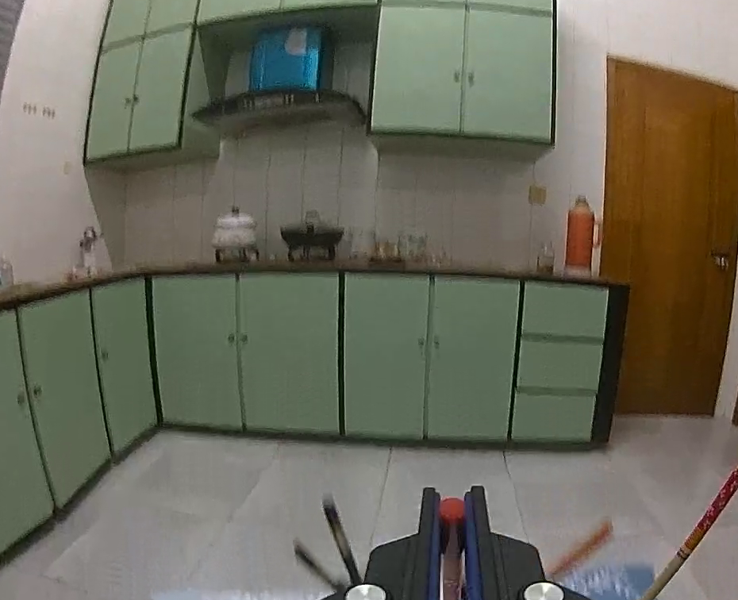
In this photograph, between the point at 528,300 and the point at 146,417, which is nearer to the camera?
the point at 528,300

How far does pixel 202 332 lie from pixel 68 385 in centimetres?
70.3

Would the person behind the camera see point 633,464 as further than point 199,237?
No

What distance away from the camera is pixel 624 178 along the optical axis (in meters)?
2.25

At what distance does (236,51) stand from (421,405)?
2.13 m

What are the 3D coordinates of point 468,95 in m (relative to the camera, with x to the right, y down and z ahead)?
(0.386, -0.879, 1.911)

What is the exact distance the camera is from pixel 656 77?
7.052 ft

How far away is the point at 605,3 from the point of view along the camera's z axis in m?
2.13

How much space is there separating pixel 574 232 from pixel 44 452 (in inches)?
88.28

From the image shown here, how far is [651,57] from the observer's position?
2137mm

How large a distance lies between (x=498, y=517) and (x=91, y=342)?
1.64 meters

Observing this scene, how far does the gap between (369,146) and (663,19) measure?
186.3 centimetres

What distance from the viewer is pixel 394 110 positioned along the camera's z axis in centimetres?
196.4

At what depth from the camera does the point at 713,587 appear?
3.105ft

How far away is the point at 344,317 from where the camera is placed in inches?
78.72

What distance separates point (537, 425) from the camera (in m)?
1.94

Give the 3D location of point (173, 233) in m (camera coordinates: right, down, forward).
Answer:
(-1.120, -0.402, 2.613)

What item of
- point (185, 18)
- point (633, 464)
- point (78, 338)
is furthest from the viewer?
point (185, 18)

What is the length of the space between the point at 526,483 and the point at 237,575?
3.657 ft

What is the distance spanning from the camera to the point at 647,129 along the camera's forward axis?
220.2 centimetres

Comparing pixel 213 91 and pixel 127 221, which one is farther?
pixel 127 221

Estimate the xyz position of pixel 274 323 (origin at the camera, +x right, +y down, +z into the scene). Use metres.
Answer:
(-0.404, 0.092, 2.046)

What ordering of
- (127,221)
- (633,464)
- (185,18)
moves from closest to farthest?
(633,464)
(185,18)
(127,221)
